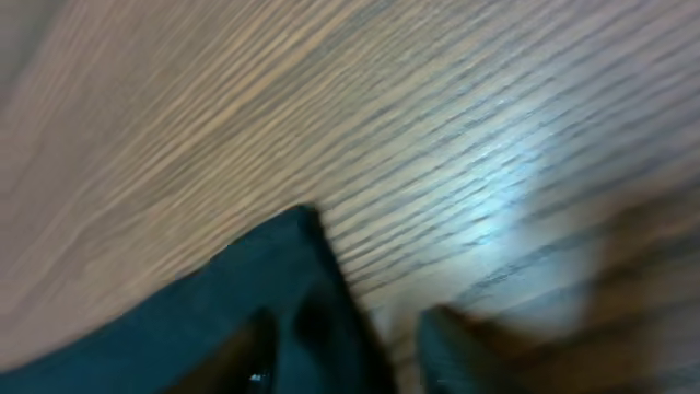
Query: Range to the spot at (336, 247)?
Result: 11 cm.
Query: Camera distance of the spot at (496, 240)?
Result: 9 cm.
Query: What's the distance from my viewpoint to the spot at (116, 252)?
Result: 18 cm.
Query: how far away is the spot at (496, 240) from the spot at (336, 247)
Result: 5 cm.
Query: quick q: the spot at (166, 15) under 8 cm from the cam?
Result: Nope.
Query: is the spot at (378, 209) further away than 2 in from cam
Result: Yep.
